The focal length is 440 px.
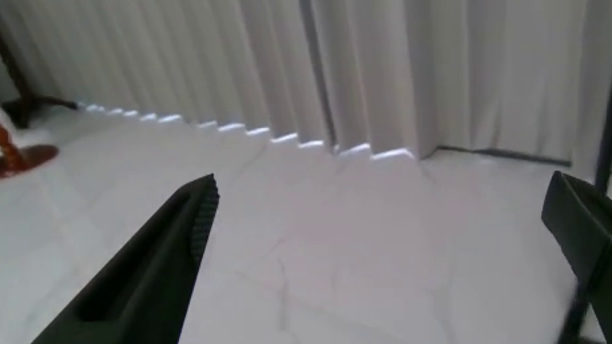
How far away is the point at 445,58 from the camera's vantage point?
147.5 cm

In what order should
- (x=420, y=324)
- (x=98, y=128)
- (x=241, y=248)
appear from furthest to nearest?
(x=98, y=128) → (x=241, y=248) → (x=420, y=324)

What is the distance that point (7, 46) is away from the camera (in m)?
3.159

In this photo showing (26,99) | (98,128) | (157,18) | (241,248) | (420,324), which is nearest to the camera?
(420,324)

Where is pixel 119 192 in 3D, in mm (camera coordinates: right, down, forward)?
(-749, 88, 1833)

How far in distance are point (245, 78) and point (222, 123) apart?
356 mm

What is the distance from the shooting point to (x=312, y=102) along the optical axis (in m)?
1.782

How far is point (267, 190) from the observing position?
1618 millimetres

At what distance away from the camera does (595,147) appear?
1.264 m

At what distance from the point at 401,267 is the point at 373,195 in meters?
0.362

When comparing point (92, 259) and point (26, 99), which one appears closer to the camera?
point (92, 259)

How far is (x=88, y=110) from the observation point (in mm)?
3000

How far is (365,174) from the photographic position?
5.171 feet

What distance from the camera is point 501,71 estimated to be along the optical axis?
1374 millimetres

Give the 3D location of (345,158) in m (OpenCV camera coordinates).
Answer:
(0.158, -0.053, 1.706)

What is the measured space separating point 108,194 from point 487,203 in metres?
1.460

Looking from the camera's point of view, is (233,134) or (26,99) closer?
(233,134)

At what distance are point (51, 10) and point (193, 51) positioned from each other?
1.126 m

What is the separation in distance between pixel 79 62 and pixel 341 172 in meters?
1.992

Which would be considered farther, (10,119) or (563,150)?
(10,119)

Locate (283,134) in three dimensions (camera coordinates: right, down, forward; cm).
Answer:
(-9.2, -16.6, 197.1)

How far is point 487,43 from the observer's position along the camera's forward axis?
4.452 feet

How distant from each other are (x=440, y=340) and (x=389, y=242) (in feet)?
1.204
